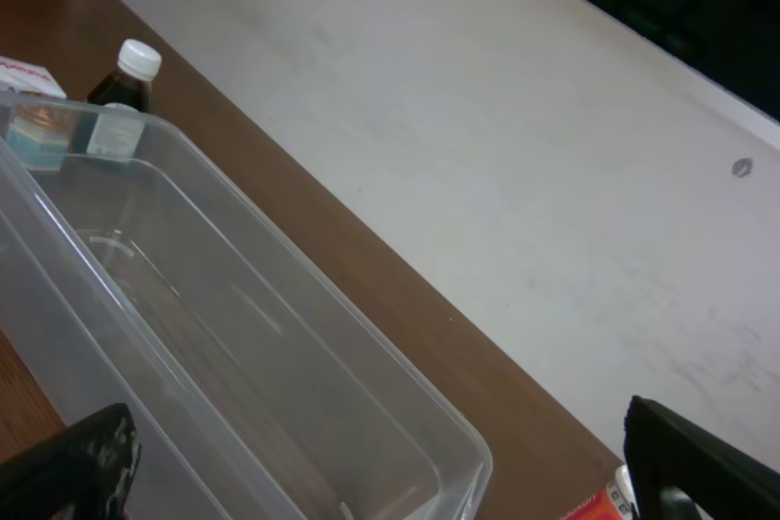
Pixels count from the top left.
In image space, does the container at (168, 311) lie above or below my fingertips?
above

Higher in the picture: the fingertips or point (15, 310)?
point (15, 310)

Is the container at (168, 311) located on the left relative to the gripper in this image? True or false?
true

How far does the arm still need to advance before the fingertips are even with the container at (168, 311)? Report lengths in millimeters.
about 217 mm

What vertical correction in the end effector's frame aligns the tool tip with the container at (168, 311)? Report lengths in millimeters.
down 103 mm

